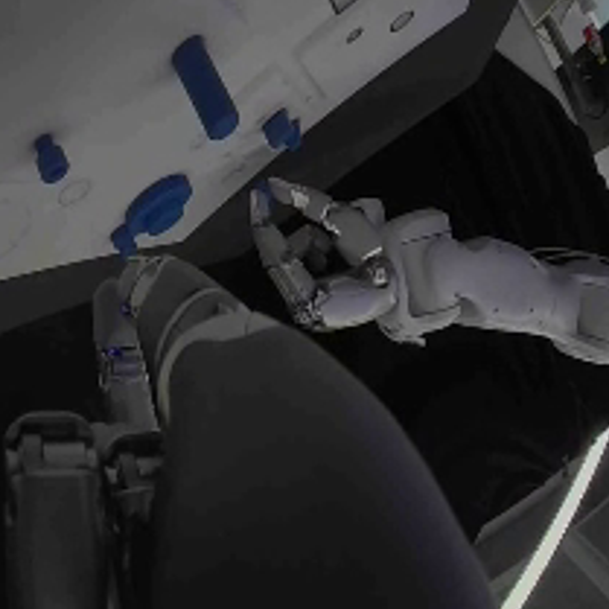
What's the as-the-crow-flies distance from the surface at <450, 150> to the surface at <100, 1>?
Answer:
My estimate is 138 cm.
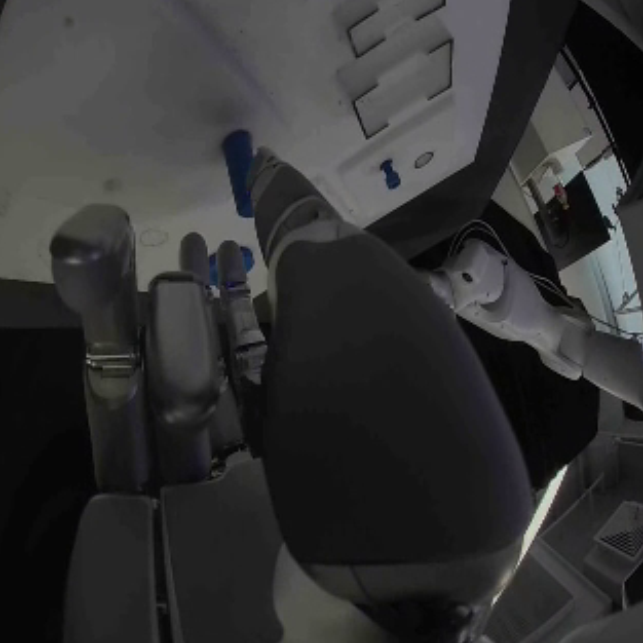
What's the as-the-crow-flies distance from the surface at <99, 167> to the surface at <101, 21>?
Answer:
My estimate is 6 cm.
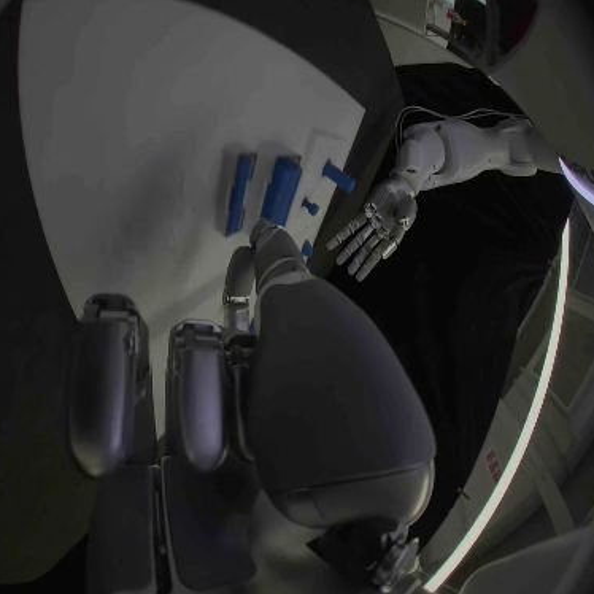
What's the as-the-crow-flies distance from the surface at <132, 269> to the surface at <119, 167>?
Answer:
My estimate is 5 cm.
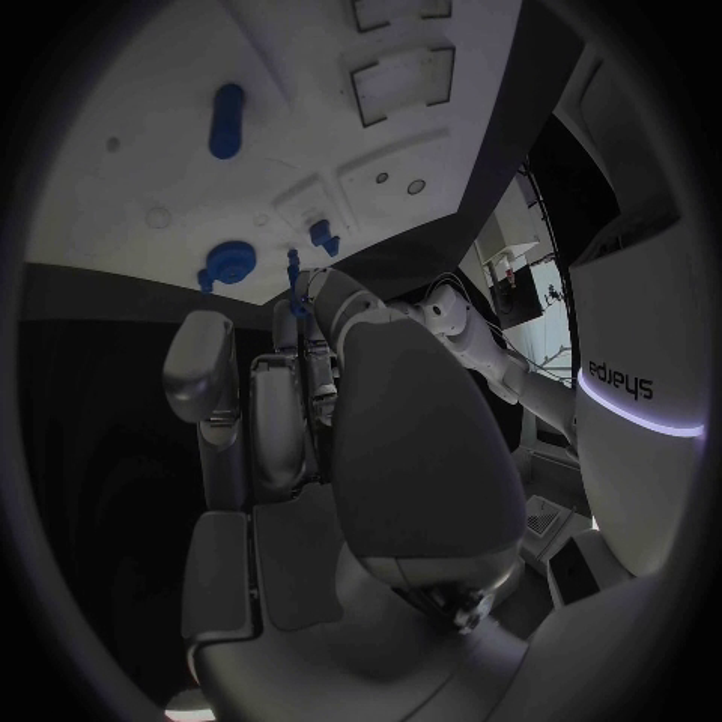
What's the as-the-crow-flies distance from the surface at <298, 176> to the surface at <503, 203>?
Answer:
My estimate is 170 cm.
